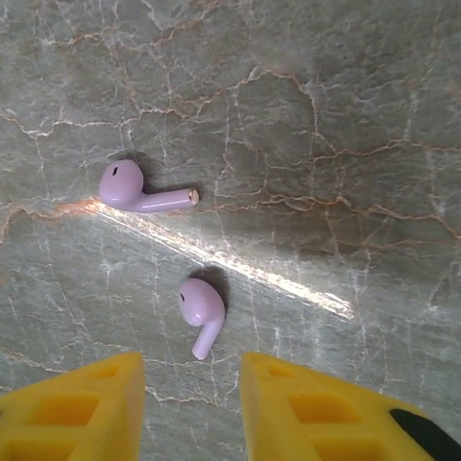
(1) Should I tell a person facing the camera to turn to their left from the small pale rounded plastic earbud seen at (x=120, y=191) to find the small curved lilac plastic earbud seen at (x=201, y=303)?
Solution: yes
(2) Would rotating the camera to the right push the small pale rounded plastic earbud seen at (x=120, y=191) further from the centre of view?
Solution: yes
